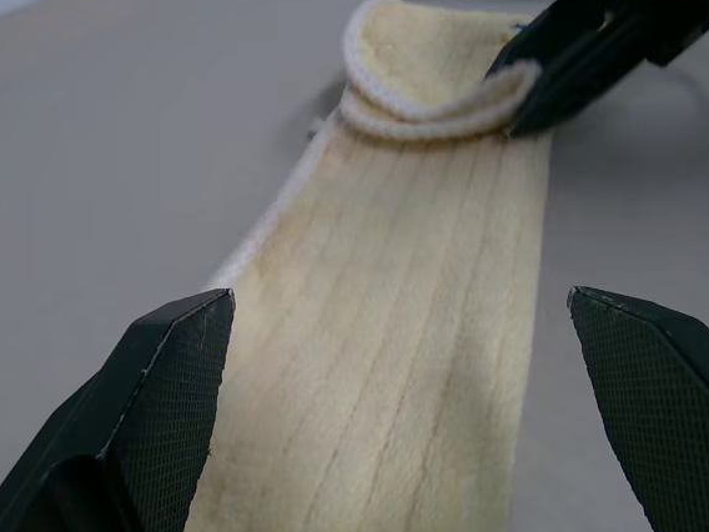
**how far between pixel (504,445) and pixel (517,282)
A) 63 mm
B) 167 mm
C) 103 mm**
A) 63 mm

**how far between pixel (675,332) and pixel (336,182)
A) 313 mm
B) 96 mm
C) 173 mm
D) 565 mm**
C) 173 mm

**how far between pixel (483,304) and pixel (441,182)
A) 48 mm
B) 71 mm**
B) 71 mm

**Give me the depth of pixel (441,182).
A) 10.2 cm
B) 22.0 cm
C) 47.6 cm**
B) 22.0 cm

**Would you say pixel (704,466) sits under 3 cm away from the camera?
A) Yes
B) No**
B) No

